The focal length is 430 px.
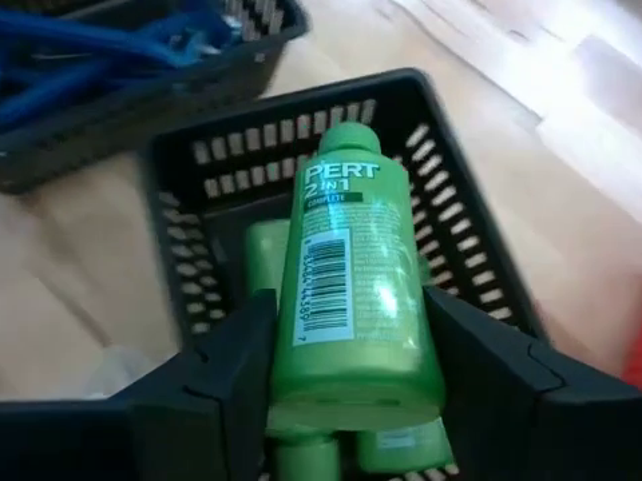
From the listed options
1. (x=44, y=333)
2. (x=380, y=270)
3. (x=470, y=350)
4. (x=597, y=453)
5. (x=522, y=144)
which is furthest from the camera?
(x=522, y=144)

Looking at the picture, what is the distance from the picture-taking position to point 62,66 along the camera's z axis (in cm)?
19.4

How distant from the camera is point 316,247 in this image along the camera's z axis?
0.344 ft

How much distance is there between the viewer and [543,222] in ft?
0.705

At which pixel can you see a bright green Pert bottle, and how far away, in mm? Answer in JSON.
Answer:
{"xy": [349, 307], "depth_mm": 90}

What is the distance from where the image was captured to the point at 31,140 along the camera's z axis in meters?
0.145

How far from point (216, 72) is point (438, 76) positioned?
0.127 metres

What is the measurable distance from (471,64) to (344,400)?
216 millimetres

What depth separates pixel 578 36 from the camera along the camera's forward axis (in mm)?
254

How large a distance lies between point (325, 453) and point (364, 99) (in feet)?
0.429

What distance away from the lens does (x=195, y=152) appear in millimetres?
159

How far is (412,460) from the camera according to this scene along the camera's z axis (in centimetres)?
14.9

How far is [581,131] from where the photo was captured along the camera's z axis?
0.234m

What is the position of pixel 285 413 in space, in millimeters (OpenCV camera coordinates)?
(-8, 37, 93)

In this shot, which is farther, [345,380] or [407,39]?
[407,39]

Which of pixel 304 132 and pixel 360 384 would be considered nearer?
pixel 360 384

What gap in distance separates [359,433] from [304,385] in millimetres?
86

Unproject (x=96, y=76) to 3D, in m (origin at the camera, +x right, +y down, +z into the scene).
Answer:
(-0.101, -0.073, 0.192)
